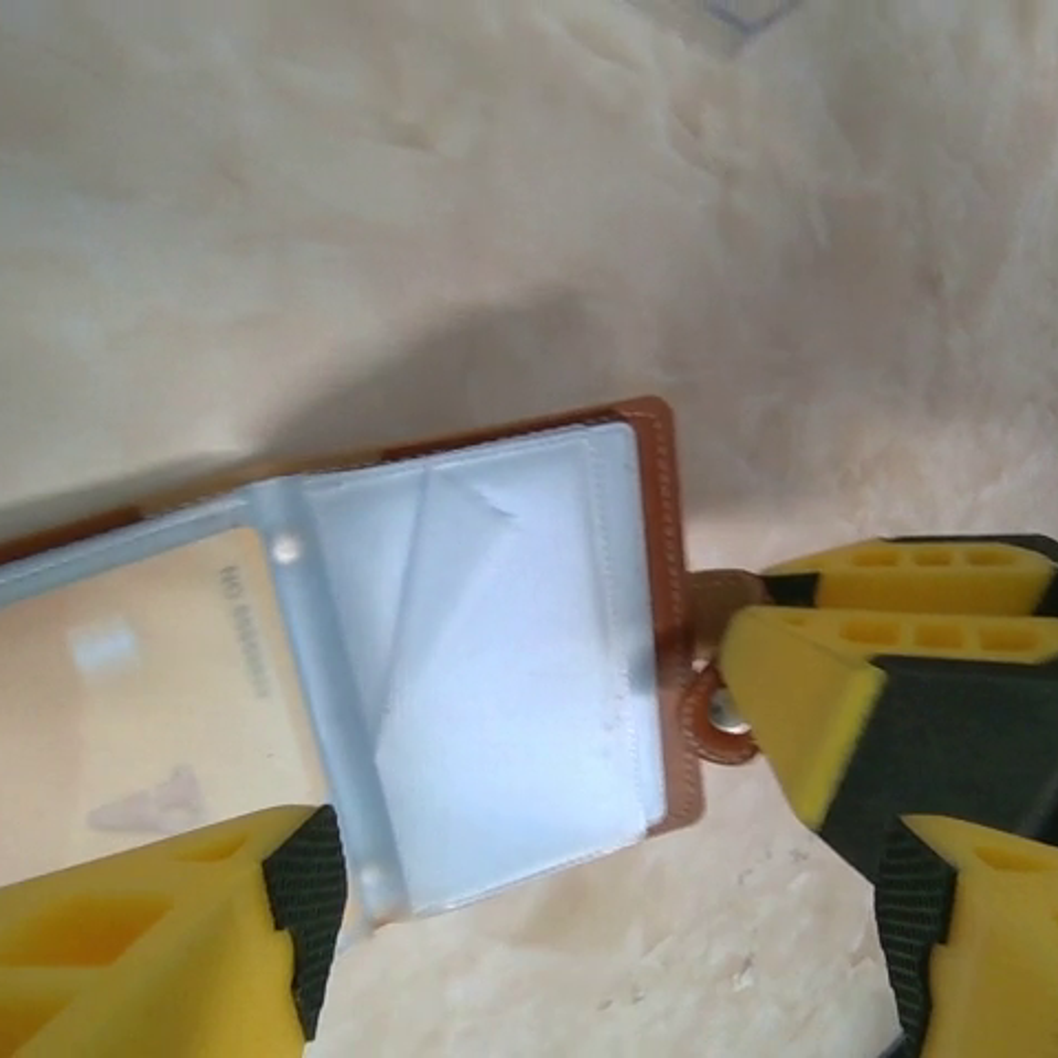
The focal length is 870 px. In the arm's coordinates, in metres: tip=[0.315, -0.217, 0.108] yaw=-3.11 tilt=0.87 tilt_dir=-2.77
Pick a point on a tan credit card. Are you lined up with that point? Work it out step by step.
Tan credit card: at (117, 710)
Going straight down, the gripper lands at: (246, 668)
Gap right in the image ~ -0.018 m
Gap up in the image ~ -0.004 m
Image right, in the arm's axes = (cos(yaw), sin(yaw)) = (cos(-3.11), sin(-3.11)) = (-1.000, -0.032)
Image up, in the arm's axes = (-sin(yaw), cos(yaw)) = (0.032, -1.000)
Move = gap right * image right + gap up * image up = -0.018 * (-1.000, -0.032) + (-0.004) * (0.032, -1.000) = (0.018, 0.005) m
New position = tip + move = (0.315, -0.217) + (0.018, 0.005) = (0.333, -0.212) m
Length of the move = sqrt(0.018**2 + 0.005**2) = 0.019 m
Lined up (within 0.02 m)? 0.019 < 0.02, so yes
